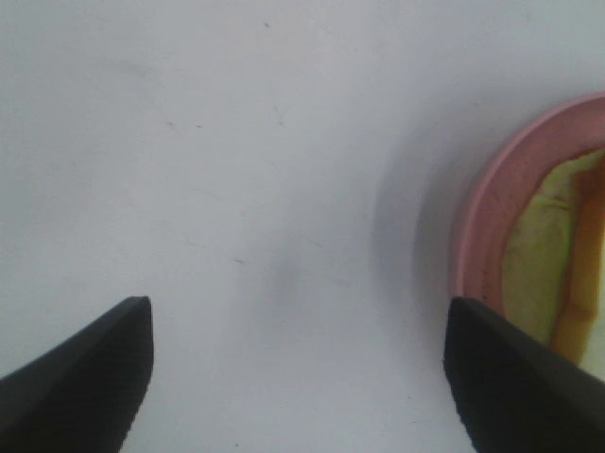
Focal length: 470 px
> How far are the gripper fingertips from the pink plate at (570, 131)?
22.3 centimetres
